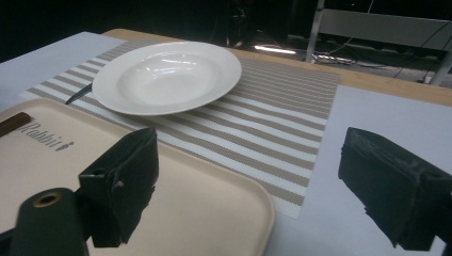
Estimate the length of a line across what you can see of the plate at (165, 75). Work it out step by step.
Actual span: about 20.8 cm
Edge pixels: (92, 85), (241, 71)
Span in the image = sqrt((241 - 92)^2 + (85 - 71)^2) = 150 px
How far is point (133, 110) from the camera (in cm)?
27.5
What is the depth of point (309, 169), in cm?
24.4
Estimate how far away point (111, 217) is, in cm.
6.3
